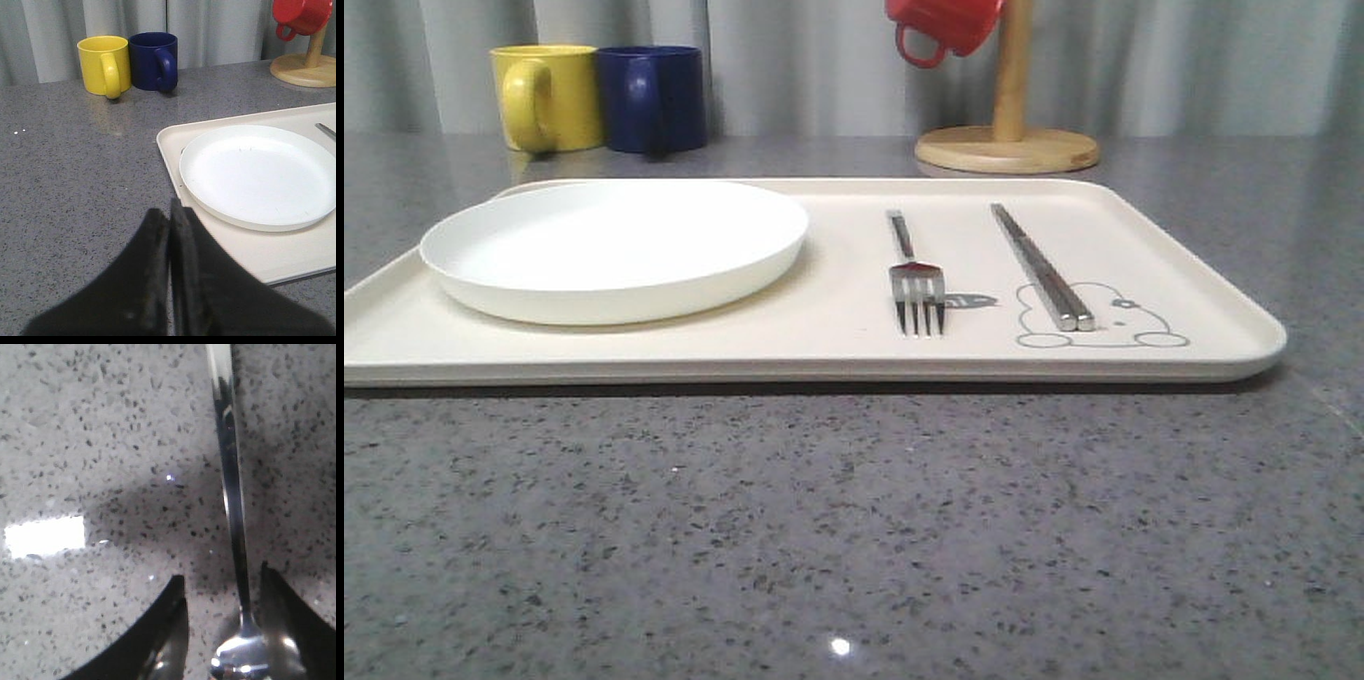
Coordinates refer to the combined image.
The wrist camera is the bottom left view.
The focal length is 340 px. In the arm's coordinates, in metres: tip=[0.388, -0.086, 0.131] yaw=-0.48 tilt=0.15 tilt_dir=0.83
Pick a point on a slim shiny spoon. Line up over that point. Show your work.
Slim shiny spoon: pixel (234, 520)
Going straight down, the gripper lands at: (224, 570)
Error right in the picture ≈ 0.004 m
Error up in the picture ≈ 0.021 m
Picture right, in the arm's axes = (cos(yaw), sin(yaw)) = (cos(-0.48), sin(-0.48)) = (0.887, -0.462)
Picture up, in the arm's axes = (-sin(yaw), cos(yaw)) = (0.462, 0.887)
Move = error right * picture right + error up * picture up = 0.004 * (0.887, -0.462) + 0.021 * (0.462, 0.887) = (0.013, 0.017) m
Goal = tip + move = (0.388, -0.086) + (0.013, 0.017) = (0.401, -0.069) m
Length of the move = sqrt(0.013^2 + 0.017^2) = 0.021 m
Already lined up (within 0.02 m)? 0.021 >= 0.02, so no
